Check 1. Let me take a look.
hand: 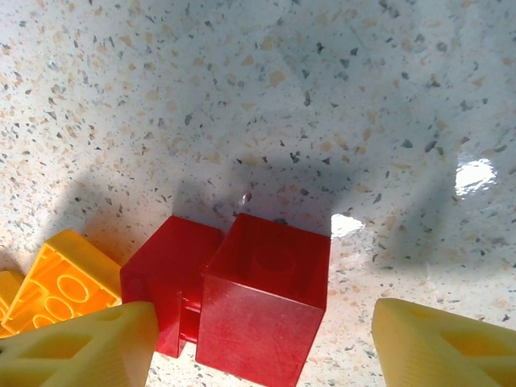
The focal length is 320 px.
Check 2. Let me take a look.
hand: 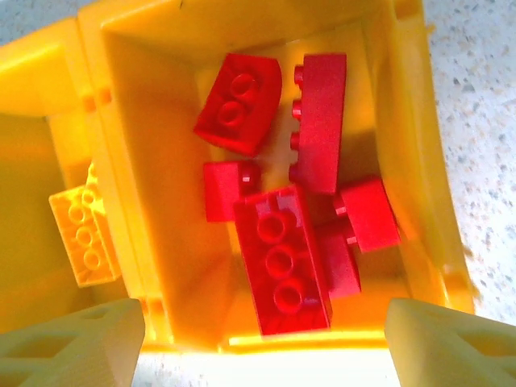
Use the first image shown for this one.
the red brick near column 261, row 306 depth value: 8 centimetres
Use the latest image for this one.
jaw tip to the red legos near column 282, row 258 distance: 5 centimetres
